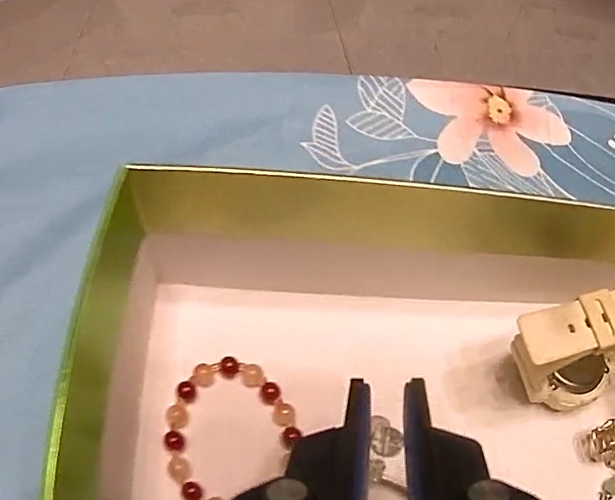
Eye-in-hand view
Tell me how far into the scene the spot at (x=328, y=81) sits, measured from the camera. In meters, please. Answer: That's 0.294 m.
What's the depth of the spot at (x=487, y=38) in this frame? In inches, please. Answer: 47.5 in or so.
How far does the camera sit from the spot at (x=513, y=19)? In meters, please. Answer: I'd say 1.289 m.
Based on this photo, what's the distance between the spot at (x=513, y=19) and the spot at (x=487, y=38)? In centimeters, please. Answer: approx 18.2 cm
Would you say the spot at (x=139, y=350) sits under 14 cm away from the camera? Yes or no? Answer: no
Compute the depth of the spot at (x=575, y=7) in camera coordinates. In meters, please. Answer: I'd say 1.434 m.
